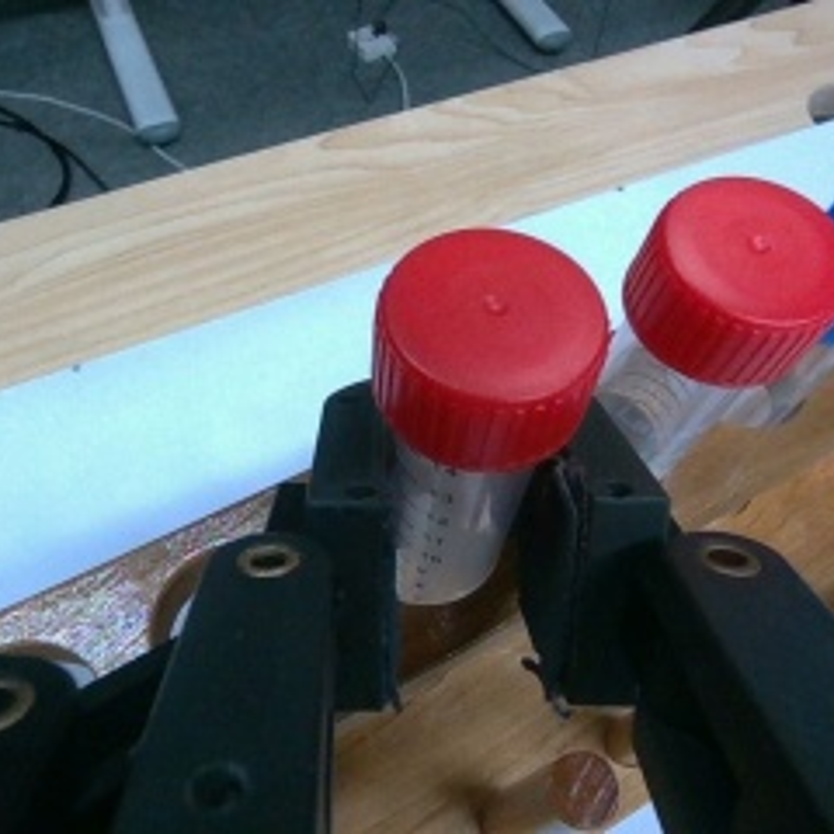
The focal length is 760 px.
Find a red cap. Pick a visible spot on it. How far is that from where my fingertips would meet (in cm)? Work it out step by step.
Where the fingertips would meet: pixel (446, 467), depth ≈ 11.4 cm
Red cap: pixel (491, 314), depth ≈ 7.0 cm
Forward = object depth - fingertip depth = 7.0 - 11.4 = -4.4 cm
Right of the fingertips ≈ 0.1 cm
Down from the fingertips ≈ -1.7 cm
Straight-line distance = √(forward² + right² + down²) = √((-4.4)² + 0.1² + (-1.7)²) = 4.7 cm
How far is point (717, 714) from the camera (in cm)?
5.8
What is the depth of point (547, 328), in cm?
6.9
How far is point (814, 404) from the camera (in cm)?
12.3
